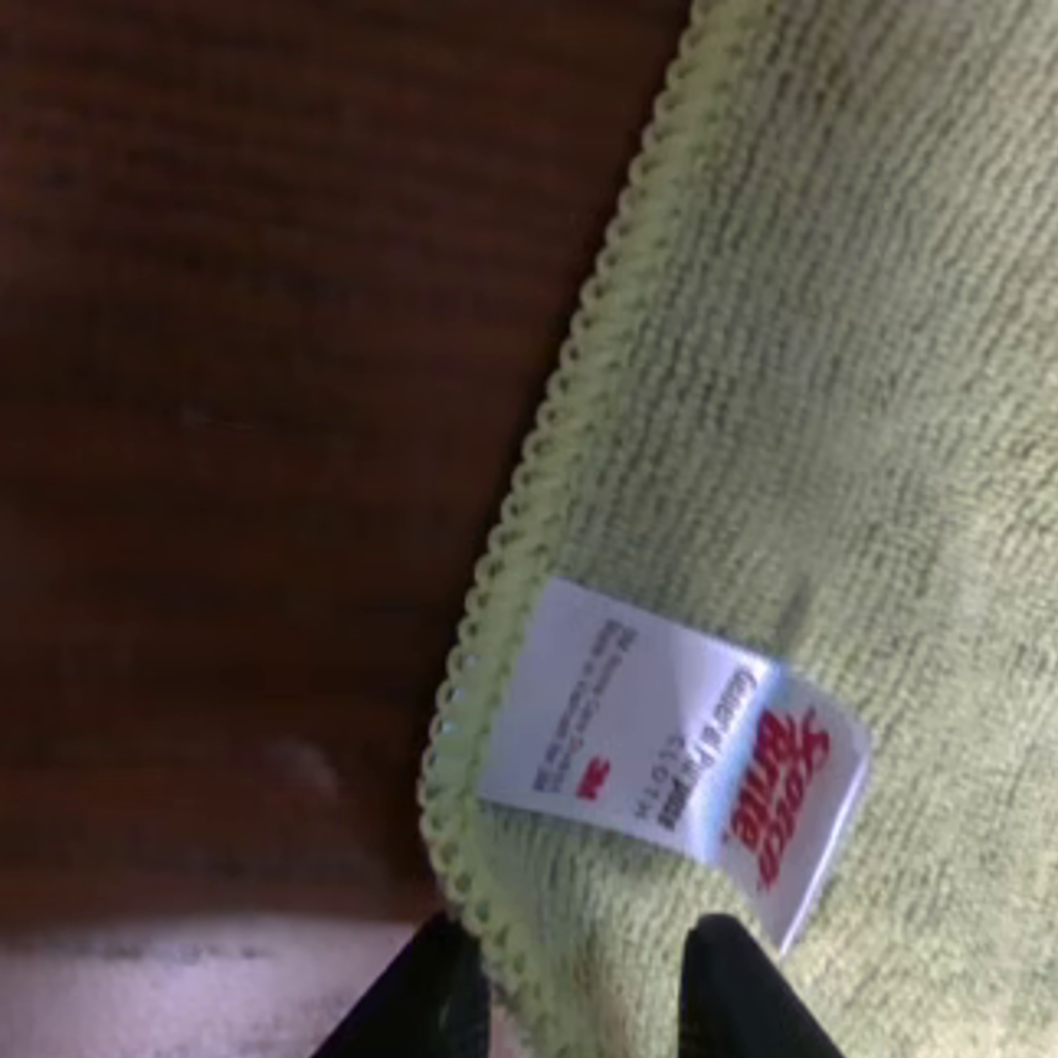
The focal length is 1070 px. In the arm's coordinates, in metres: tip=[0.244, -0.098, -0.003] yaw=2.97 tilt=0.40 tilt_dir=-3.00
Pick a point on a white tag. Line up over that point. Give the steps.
White tag: pixel (669, 741)
Where the gripper would land: (534, 913)
Gap right in the picture ~ 0.015 m
Gap up in the picture ~ 0.016 m
Picture right, in the arm's axes = (cos(yaw), sin(yaw)) = (cos(2.97), sin(2.97)) = (-0.985, 0.171)
Picture up, in the arm's axes = (-sin(yaw), cos(yaw)) = (-0.171, -0.985)
Move = gap right * picture right + gap up * picture up = 0.015 * (-0.985, 0.171) + 0.016 * (-0.171, -0.985) = (-0.018, -0.013) m
Target = tip + move = (0.244, -0.098) + (-0.018, -0.013) = (0.226, -0.111) m
Length of the move = sqrt((-0.018)**2 + (-0.013)**2) = 0.022 m
Lined up to begin with (within 0.02 m)? 0.022 >= 0.02, so no
